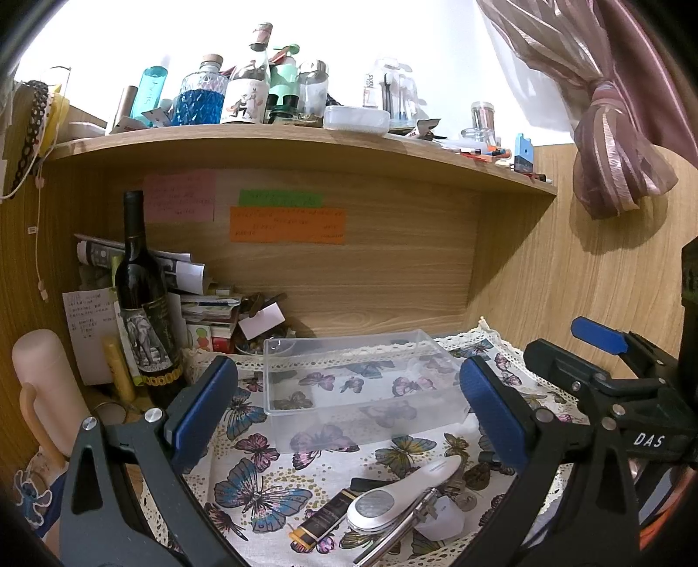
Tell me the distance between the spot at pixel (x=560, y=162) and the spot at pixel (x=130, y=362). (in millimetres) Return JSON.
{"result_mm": 755}
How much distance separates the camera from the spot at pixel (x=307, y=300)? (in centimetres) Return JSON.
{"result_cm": 50.1}
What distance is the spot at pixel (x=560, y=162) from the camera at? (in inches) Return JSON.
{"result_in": 12.7}
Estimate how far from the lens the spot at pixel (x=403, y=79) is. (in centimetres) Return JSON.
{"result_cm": 39.2}
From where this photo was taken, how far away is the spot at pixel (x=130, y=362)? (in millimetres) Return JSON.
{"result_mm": 275}
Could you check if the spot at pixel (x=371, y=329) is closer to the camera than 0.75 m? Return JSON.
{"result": true}
